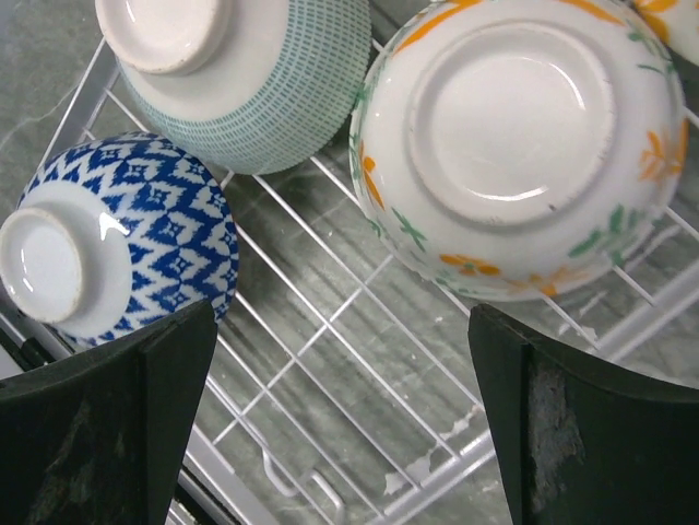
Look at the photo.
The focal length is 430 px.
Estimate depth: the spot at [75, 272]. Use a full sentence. The distance from the camera to the spot at [75, 272] is 17.1 centimeters.
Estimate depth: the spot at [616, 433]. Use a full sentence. The distance from the camera to the spot at [616, 433] is 6.7 centimeters.
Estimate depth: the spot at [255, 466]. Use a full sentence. The distance from the camera to the spot at [255, 466] is 28.8 centimeters.
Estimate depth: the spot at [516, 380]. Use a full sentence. The distance from the camera to the spot at [516, 380] is 10.7 centimeters.
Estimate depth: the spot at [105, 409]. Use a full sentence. The distance from the camera to the spot at [105, 409] is 8.3 centimeters.
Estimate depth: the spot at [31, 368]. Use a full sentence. The distance from the camera to the spot at [31, 368] is 33.0 centimeters.
